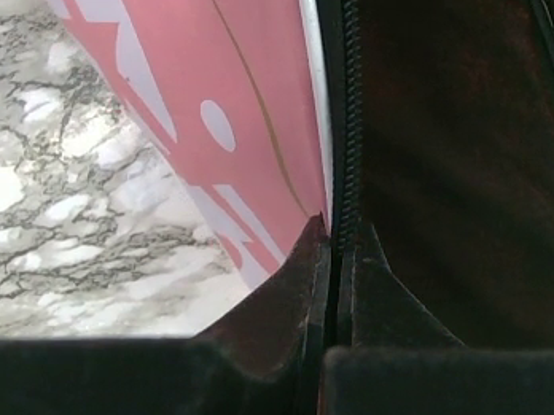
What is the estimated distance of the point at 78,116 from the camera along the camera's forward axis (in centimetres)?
31.2

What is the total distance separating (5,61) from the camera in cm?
30.3

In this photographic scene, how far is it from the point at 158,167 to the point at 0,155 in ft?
0.231

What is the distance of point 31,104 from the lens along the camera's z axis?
1.010 feet

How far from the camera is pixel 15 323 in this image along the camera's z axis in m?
0.324

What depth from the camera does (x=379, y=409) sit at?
0.032m

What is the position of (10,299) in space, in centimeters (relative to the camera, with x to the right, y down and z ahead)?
(-12.5, 4.3, 32.2)

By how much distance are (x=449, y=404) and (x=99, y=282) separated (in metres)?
0.311

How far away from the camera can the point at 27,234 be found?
31.8cm

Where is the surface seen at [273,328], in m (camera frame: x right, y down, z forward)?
(0.000, 0.016, 0.086)

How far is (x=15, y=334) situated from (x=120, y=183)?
87mm

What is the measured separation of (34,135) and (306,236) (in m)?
0.219

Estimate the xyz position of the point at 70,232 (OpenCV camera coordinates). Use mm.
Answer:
(-98, 12, 321)

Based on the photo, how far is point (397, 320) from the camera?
86mm

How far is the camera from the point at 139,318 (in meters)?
0.332

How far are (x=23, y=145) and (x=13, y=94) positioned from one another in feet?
0.079

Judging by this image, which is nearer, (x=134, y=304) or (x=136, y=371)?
(x=136, y=371)

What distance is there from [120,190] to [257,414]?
0.926 feet

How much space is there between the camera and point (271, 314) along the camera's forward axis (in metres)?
0.092
